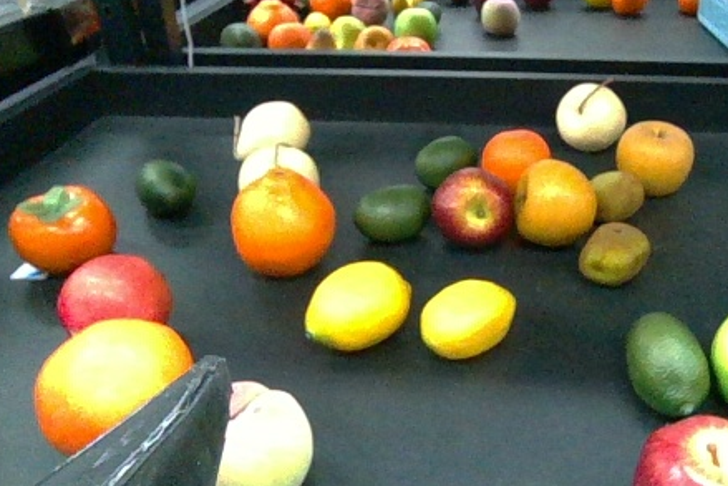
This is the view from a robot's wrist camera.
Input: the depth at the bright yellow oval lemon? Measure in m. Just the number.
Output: 0.532
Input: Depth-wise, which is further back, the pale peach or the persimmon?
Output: persimmon
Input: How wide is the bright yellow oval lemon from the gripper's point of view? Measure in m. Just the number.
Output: 0.089
